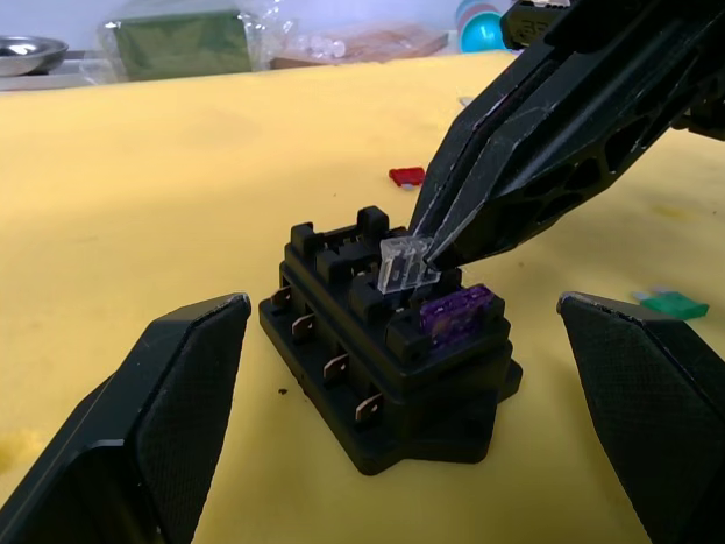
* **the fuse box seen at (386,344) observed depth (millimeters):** 103
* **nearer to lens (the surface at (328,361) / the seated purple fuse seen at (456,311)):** seated purple fuse seen at (456,311)
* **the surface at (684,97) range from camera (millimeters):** 93
